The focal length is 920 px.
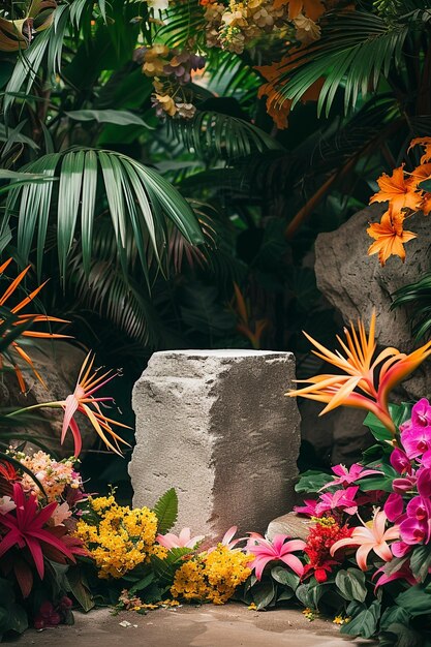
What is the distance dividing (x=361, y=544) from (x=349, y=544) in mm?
84

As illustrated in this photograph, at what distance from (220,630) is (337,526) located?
0.62 m

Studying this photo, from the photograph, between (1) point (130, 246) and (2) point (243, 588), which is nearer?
(2) point (243, 588)

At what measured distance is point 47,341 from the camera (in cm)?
487

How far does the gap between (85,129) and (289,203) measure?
55.9 inches

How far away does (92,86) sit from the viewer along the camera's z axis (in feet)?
18.1

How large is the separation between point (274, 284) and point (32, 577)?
2.83 meters

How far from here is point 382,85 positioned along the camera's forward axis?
19.0 ft

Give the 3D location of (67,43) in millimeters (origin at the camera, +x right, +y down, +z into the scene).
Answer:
(-984, -1860, 6137)

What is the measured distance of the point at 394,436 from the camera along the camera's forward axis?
11.0 ft

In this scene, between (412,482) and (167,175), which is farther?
(167,175)

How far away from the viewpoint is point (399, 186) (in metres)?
4.08

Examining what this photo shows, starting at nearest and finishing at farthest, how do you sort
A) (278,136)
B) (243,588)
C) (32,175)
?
1. (32,175)
2. (243,588)
3. (278,136)

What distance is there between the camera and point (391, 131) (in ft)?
16.0

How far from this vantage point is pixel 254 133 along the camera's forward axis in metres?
5.09

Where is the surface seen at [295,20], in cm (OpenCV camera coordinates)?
(36, -136, 412)

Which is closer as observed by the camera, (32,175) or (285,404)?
(32,175)

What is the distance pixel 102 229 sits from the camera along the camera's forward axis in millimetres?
5086

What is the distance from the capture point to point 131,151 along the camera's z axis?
586cm

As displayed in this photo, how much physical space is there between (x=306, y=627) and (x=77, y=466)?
1.28m

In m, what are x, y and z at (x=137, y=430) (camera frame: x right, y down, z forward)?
(-0.35, 0.48, 4.12)

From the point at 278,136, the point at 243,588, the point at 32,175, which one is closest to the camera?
the point at 32,175

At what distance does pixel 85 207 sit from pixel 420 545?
6.11 feet
